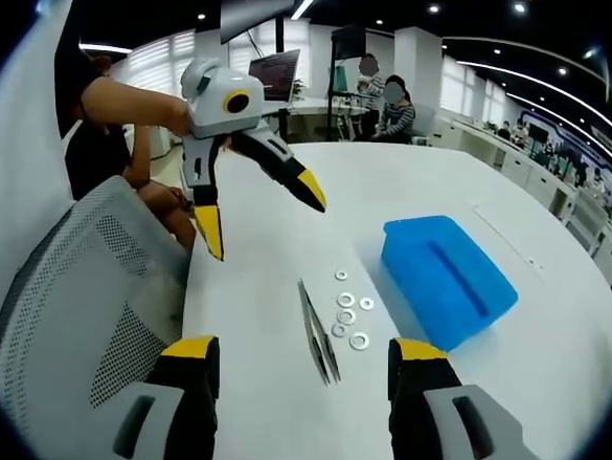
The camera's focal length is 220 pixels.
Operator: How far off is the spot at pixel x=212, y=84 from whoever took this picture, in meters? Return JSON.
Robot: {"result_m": 0.155}
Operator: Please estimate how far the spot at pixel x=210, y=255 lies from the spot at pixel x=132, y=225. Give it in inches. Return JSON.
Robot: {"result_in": 4.6}
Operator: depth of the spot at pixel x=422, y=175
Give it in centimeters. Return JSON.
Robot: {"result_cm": 54.0}
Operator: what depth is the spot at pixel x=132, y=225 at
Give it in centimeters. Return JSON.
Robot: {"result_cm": 20.8}
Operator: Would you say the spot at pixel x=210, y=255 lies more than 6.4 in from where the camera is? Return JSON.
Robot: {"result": true}
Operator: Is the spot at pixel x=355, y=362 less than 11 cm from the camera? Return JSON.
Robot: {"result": false}
